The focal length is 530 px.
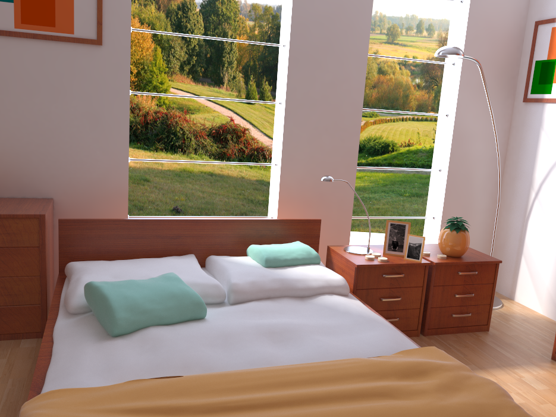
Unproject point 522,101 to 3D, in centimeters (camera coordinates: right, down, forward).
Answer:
(164, -72, 354)

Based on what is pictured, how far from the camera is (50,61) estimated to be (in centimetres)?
270

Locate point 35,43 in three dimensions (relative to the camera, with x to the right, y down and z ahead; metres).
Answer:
(-1.23, -0.84, 2.66)

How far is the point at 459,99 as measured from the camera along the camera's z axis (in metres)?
3.50

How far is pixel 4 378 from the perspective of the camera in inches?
86.0

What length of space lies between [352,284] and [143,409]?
1.49 m

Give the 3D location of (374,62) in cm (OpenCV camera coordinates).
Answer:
(96, -144, 523)

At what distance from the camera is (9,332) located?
99.0 inches

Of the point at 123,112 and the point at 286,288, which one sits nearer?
the point at 286,288

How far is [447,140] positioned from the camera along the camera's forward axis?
3589 millimetres

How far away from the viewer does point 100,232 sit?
2.70m

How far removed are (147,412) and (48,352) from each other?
607 millimetres

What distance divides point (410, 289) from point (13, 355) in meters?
1.98

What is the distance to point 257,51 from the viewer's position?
200 inches

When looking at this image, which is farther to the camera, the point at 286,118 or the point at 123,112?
the point at 286,118

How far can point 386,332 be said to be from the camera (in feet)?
7.04

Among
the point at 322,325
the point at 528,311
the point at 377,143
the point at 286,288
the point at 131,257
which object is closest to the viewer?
the point at 322,325

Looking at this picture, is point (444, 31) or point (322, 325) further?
point (444, 31)

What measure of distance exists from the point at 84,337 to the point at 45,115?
137 centimetres

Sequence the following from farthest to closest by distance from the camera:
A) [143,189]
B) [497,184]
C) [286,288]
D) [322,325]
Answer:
[143,189], [497,184], [286,288], [322,325]

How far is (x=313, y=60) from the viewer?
10.3 ft

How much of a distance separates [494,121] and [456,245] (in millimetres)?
939

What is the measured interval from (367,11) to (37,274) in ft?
7.73
